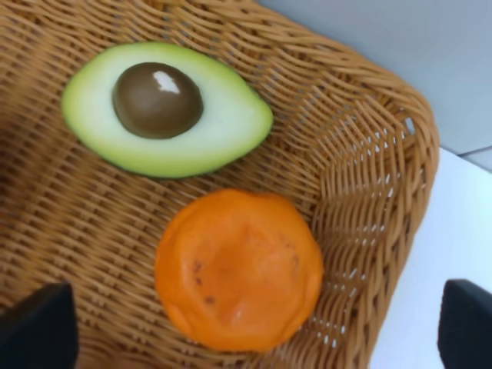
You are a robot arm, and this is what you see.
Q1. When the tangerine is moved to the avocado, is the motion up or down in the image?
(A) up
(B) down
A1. (A)

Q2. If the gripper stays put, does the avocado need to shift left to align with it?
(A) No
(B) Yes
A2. (A)

